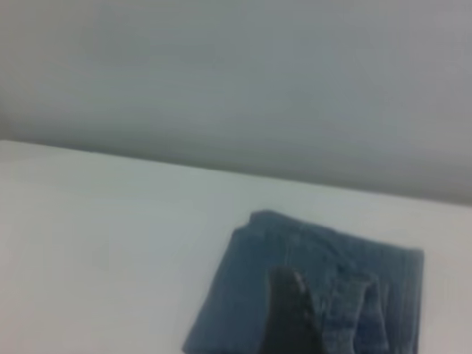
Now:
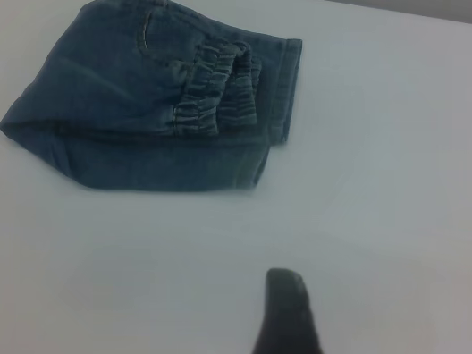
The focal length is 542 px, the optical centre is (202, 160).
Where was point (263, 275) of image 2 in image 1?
out of view
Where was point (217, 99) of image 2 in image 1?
[353, 331]
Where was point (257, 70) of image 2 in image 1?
[385, 291]
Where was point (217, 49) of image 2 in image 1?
[349, 283]
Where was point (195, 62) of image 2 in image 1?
[331, 293]
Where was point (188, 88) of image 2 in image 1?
[327, 319]
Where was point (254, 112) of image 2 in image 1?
[386, 339]
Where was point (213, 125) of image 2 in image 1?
out of view
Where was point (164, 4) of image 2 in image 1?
[300, 233]
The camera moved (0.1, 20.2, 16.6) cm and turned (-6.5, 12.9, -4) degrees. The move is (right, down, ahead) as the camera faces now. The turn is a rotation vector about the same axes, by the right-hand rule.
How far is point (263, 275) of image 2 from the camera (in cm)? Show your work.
Match in image 1: out of view, so can't triangulate
Depth ≈ 48.4 cm
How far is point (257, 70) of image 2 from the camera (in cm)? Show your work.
Match in image 1: (385, 291)
Lens distortion: small
Without the rotation = (385, 291) rotated by (6.5, -12.9, 4) degrees = (248, 230)
Parallax in y = 230 - 70 = 160 px
Pixels from centre = 230 - 160 = 70 px
Depth = (focal length × move down - pixels from centre × move ahead) / parallax = (542 × 20.2 - 70 × 16.6) / 160 = (10948.4 - 1162) / 160 = 9786.4 / 160 = 61.2 cm
